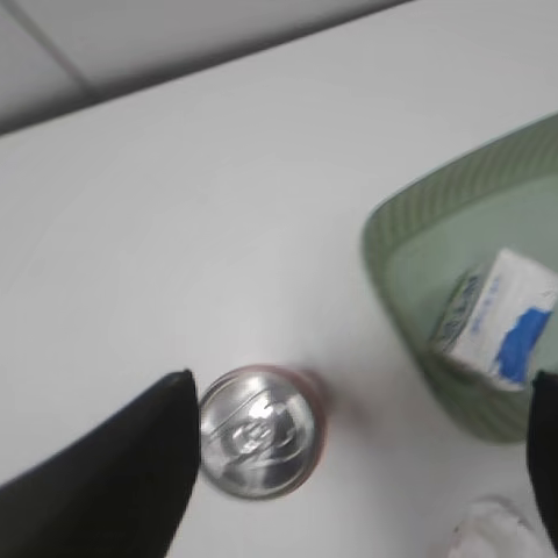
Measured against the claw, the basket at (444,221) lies right.
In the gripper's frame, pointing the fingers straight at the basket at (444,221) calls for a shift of 67 mm to the right and 55 mm down.
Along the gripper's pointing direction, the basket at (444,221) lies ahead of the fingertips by 312 mm.
